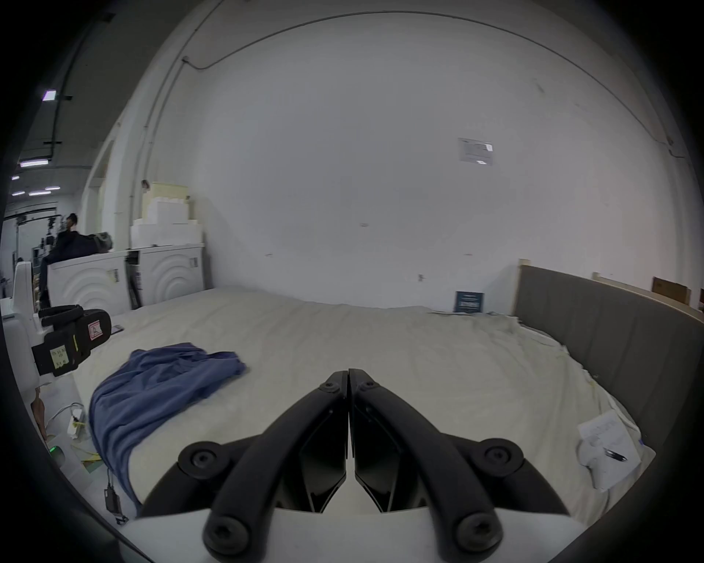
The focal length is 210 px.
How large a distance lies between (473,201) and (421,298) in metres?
0.648

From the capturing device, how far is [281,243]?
4.274 feet

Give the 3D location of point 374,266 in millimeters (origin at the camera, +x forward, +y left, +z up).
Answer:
(1196, -130, 88)

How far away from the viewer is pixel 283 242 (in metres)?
1.299

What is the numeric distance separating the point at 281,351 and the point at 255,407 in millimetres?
249

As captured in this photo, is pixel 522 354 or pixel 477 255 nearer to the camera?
pixel 522 354

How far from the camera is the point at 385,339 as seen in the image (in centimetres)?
74.0

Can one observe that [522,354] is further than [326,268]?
No

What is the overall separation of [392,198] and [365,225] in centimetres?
22.0

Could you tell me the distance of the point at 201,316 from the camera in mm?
797

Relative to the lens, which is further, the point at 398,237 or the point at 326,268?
the point at 326,268

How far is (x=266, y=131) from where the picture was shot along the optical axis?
1.184m

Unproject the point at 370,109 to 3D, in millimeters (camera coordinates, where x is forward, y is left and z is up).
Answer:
(1018, -112, 1093)

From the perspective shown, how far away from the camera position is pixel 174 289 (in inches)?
42.88

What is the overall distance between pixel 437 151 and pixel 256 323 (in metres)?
1.311

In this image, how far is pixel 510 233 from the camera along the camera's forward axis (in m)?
0.979

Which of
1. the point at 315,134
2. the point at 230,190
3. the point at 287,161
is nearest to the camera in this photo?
the point at 315,134

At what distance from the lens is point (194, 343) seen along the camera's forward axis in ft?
1.874

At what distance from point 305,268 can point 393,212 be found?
24.86 inches

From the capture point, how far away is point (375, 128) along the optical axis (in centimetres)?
104.1

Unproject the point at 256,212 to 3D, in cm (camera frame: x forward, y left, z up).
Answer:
(130.8, 66.9, 48.9)

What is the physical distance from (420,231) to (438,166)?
40.4 centimetres

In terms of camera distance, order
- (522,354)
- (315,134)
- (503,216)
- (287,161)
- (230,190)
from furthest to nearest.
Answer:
(230,190) > (287,161) > (315,134) > (503,216) > (522,354)
